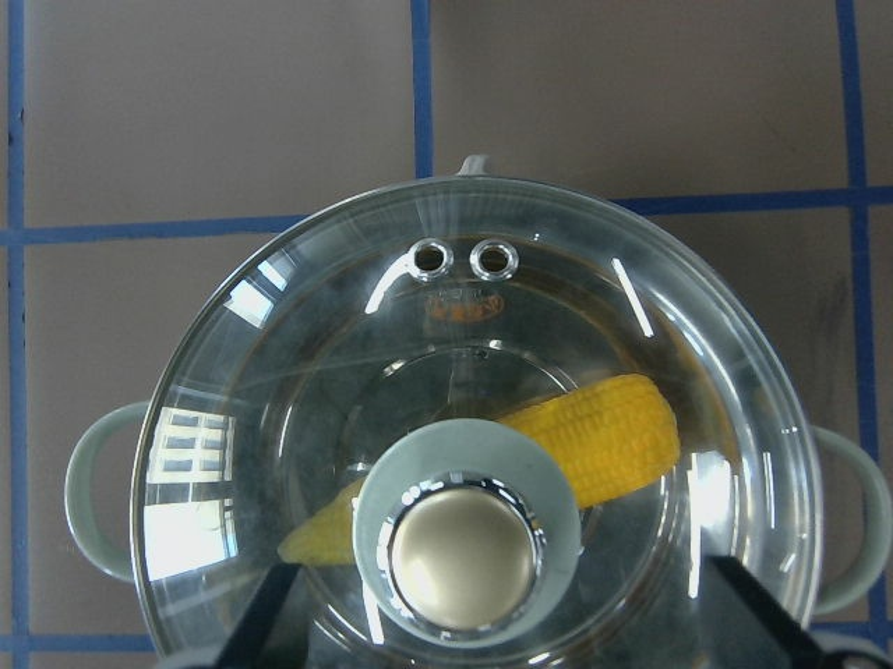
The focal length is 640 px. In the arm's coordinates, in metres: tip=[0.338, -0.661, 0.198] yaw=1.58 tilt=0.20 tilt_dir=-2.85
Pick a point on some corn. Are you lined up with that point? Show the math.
Corn: pixel (609, 432)
Where the gripper would land: (498, 564)
Error right in the image: about 0.047 m
Error up in the image: about 0.028 m
Image right, in the arm's axes = (cos(yaw), sin(yaw)) = (cos(1.58), sin(1.58)) = (-0.009, 1.000)
Image up, in the arm's axes = (-sin(yaw), cos(yaw)) = (-1.000, -0.009)
Move = error right * image right + error up * image up = 0.047 * (-0.009, 1.000) + 0.028 * (-1.000, -0.009) = (-0.028, 0.047) m
New position = tip + move = (0.338, -0.661) + (-0.028, 0.047) = (0.310, -0.614) m
Distance to move = sqrt((-0.028)^2 + 0.047^2) = 0.055 m
Lined up (within 0.02 m)? 0.055 >= 0.02, so no
